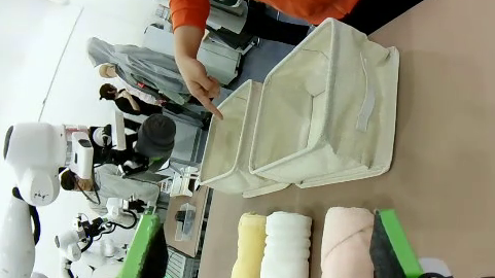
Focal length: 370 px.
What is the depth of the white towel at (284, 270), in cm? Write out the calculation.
Actual span ≈ 8.1 cm
Opposite edges: (262, 268), (308, 274)
Apparent span = sqrt((308 - 262)^2 + (274 - 268)^2) = 46 px
Distance = focal length * actual span / apparent span = 370 * 8.1 / 46 = 65.2 cm
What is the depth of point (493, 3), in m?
0.429
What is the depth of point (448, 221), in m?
0.414
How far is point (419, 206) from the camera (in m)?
0.465
